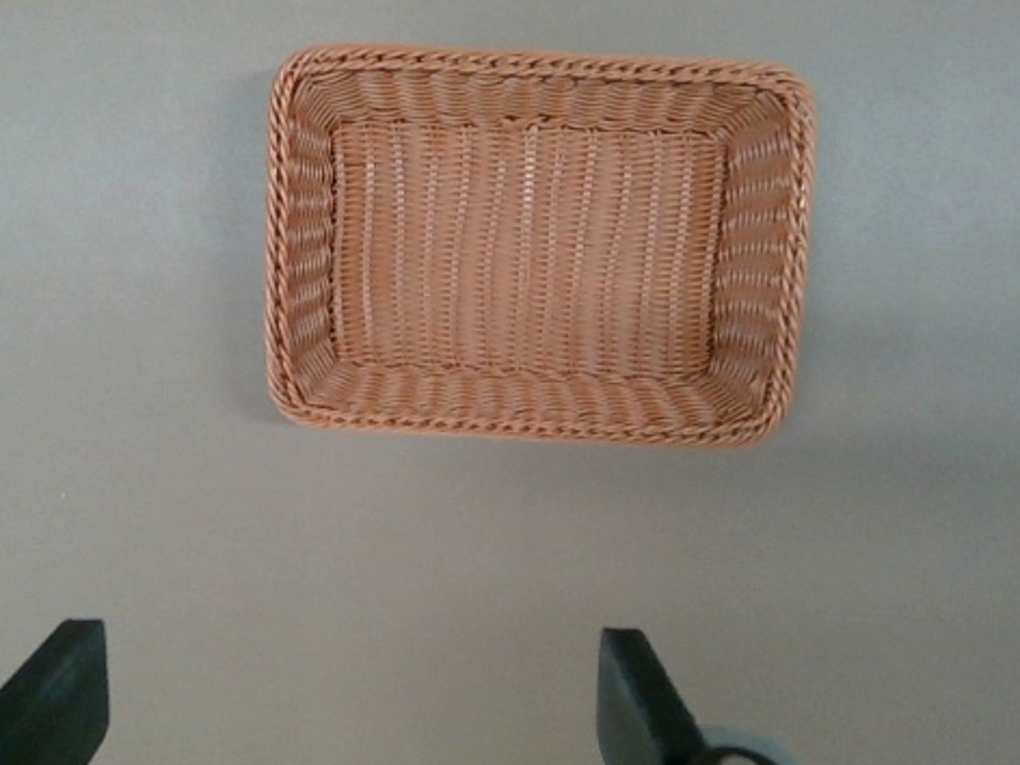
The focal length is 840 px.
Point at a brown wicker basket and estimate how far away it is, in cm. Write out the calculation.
Position in the image: (526, 245)
Edges: (269, 233), (804, 258)
Size in the image = sqrt((804 - 269)^2 + (258 - 233)^2) = 536 px
Real size: about 34.4 cm
Distance = focal length * real size / size in the image = 840 * 34.4 / 536 = 53.9 cm
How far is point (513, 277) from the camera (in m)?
0.598
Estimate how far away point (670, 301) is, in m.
0.597
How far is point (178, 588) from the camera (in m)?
0.637
